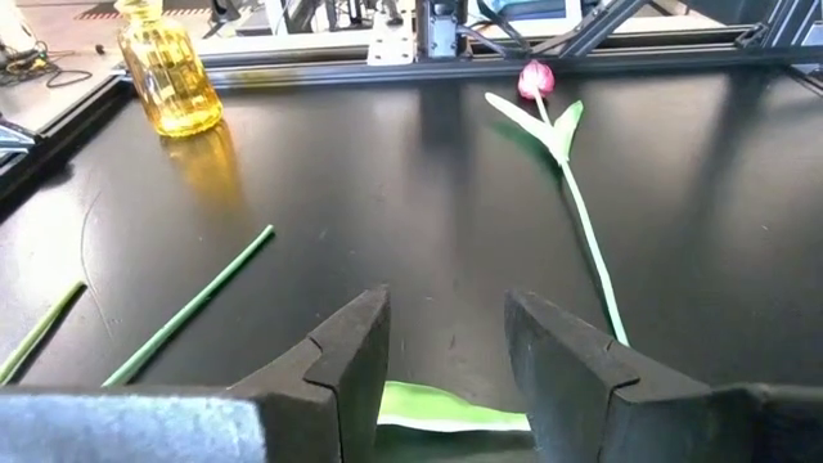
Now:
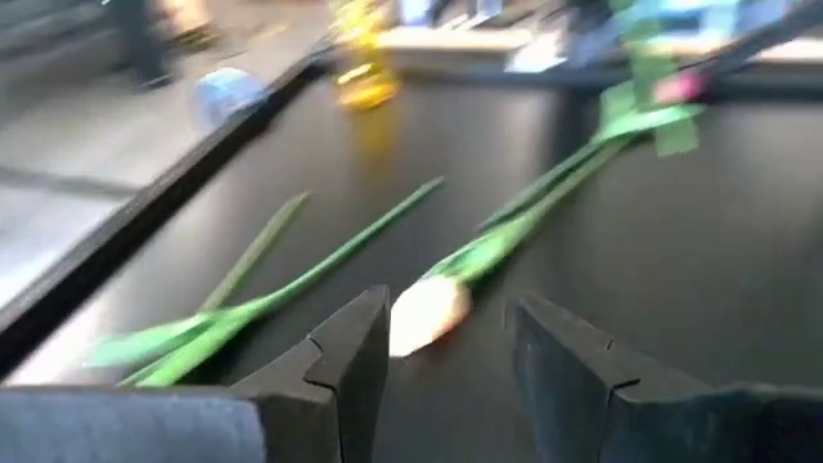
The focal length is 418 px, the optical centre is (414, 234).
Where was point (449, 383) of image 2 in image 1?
out of view
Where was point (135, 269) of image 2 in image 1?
out of view
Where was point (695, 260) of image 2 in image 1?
[588, 272]
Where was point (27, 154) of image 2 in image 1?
out of view
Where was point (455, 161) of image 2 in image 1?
[305, 188]
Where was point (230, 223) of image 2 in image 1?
out of view
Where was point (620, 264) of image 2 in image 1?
[508, 293]
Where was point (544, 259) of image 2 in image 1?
[418, 304]
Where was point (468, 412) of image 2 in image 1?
out of view
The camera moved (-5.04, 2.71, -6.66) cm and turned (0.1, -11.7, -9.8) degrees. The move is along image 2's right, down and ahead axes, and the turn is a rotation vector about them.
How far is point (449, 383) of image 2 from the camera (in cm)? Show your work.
In image 1: out of view, so can't triangulate
Depth ≈ 23.6 cm
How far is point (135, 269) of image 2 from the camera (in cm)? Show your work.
In image 1: out of view, so can't triangulate
Depth ≈ 31.9 cm
